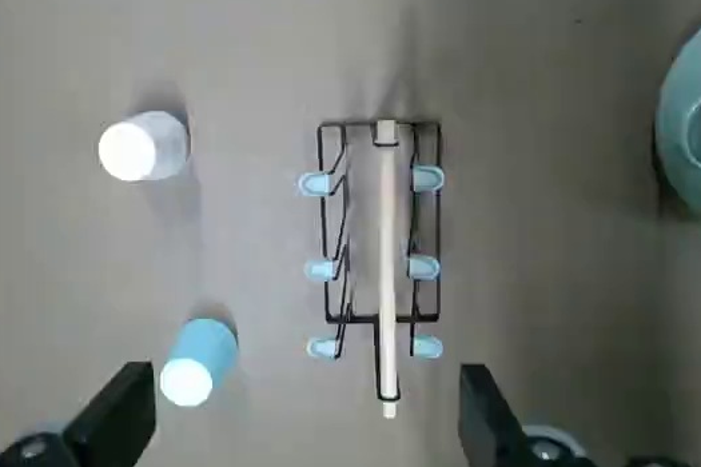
Prompt: Should a stitched panorama frame go on the right or left edge to reveal more space on the side of the gripper opposite the white cup at column 143, row 148?
Response: right

Prompt: To back off from the light blue cup at column 203, row 356, should the gripper head right or left in the camera's view?
Response: right

